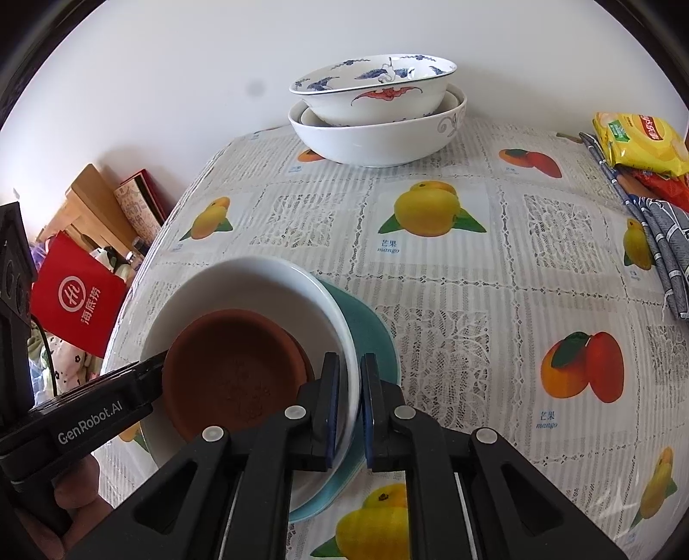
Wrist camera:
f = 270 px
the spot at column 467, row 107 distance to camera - 294 mm.
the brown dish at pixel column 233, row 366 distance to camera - 118 mm.
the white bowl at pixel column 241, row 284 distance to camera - 134 mm.
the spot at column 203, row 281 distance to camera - 129 mm.
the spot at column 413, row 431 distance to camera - 69 mm.
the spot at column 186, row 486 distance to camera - 48 mm.
